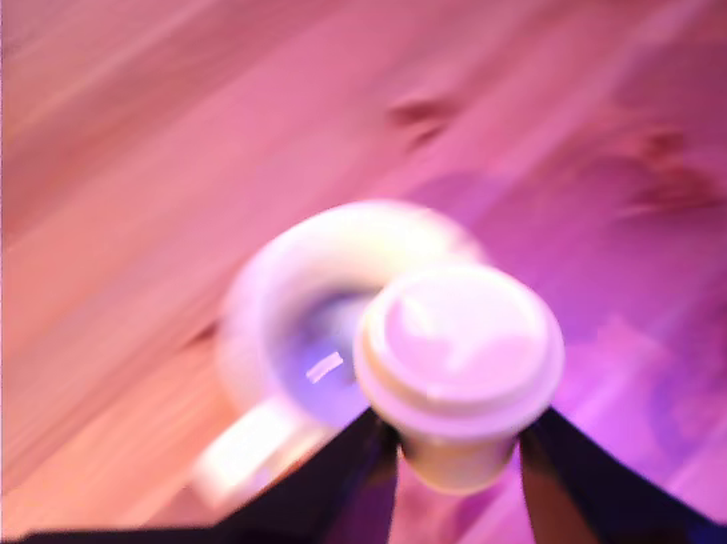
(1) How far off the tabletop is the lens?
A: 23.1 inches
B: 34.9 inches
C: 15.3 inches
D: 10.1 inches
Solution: D
